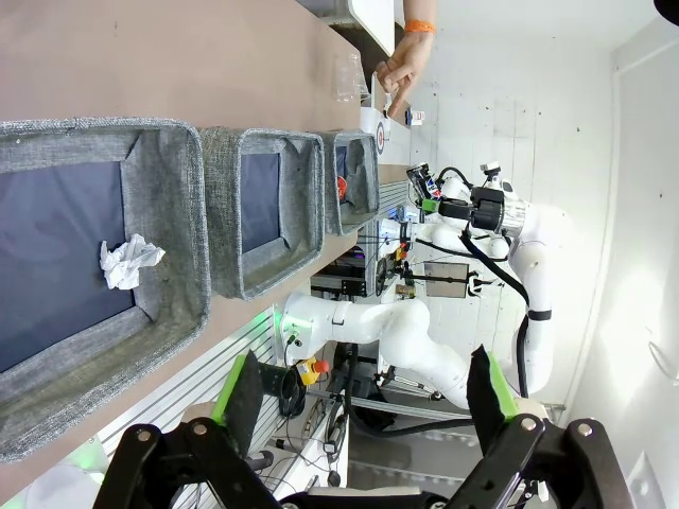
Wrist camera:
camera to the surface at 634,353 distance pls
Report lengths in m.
around 2.222 m
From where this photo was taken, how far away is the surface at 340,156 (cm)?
around 94.9 cm
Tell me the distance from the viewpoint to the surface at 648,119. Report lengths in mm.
around 2115 mm
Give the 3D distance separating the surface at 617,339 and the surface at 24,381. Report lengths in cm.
around 349.4 cm
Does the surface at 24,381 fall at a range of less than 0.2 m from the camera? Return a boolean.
false
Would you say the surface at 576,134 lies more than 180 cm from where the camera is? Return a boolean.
true
